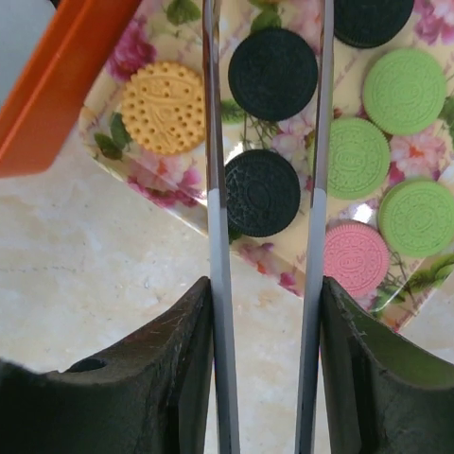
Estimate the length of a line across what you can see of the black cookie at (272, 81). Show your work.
Physical size ~ 4.5 cm
Opposite edges: (272, 28), (272, 120)
Size in the image = 120 - 28 = 92 px
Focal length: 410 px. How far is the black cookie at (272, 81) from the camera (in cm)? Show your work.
Depth = focal length * physical size / size in the image = 410 * 4.5 / 92 = 20.1 cm
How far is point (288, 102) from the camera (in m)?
0.210
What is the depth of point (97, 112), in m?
0.213
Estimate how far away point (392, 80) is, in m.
0.212
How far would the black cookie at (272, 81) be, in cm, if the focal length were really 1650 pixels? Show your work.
Depth = focal length * physical size / size in the image = 1650 * 4.5 / 92 = 80.7 cm
